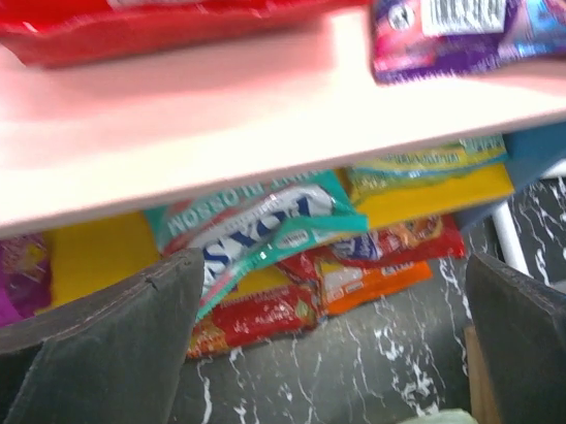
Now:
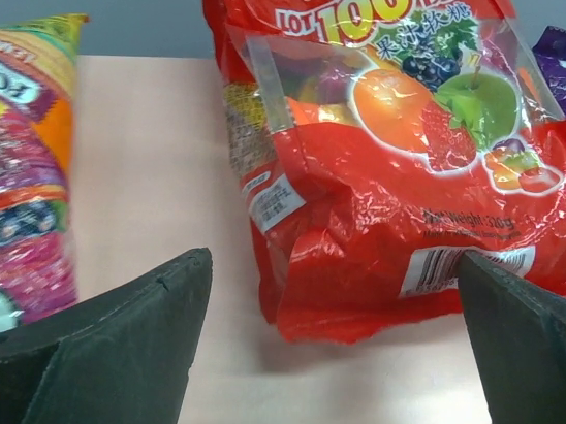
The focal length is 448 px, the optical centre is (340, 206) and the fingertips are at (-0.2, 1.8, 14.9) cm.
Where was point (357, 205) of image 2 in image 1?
out of view
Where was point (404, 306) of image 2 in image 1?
[130, 20]
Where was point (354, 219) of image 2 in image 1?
out of view
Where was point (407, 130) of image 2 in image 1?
out of view
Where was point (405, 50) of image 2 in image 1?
out of view
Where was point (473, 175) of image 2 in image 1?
out of view
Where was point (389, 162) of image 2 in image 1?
out of view
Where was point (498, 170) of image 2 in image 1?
out of view
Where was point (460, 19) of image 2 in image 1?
out of view
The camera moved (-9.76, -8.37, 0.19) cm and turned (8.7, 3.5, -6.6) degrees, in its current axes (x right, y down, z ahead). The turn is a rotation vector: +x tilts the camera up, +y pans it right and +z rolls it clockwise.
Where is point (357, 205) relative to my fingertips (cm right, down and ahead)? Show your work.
Same point in image 1: out of view, so can't triangulate
Depth by eye ≈ 13.2 cm
Right of the camera = (x − centre x) × depth / focal length = (357 − 340) × 13.2 / 448 = 0.5 cm
Down from the camera = (y − centre y) × depth / focal length = (205 − 206) × 13.2 / 448 = 0.0 cm
From the fingertips = (right, down, depth) − fingertips = (0.5, 0.0, 13.2) − (-0.2, 1.8, 14.9) = (0.7, -1.8, -1.7) cm
Would the fingertips close on that exact spot? no
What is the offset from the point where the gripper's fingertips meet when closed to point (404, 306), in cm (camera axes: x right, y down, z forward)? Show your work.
Same point in image 1: (130, 20)
Lens distortion: small
With the camera's turn undone = (130, 20) rotated by (-8.7, -3.5, 6.6) degrees = (127, 68)
Parallax in x = 127 − 404 = -277 px
Pixels from centre = 127 − 340 = -213 px
Depth = (focal length × move right − pixels from centre × move ahead) / parallax = (448 × (-9.76) − (-213) × 0.19) / (-277) = (-4372.48 − (-40.47)) / (-277) = -4332.01 / (-277) = 15.6 cm
Right of the camera = (x − centre x) × depth / focal length = (404 − 340) × 15.6 / 448 = 2.2 cm
Down from the camera = (y − centre y) × depth / focal length = (306 − 206) × 15.6 / 448 = 3.5 cm
From the fingertips = (right, down, depth) − fingertips = (2.2, 3.5, 15.6) − (-0.2, 1.8, 14.9) = (2.4, 1.7, 0.7) cm
Would the fingertips close on that exact spot? maybe
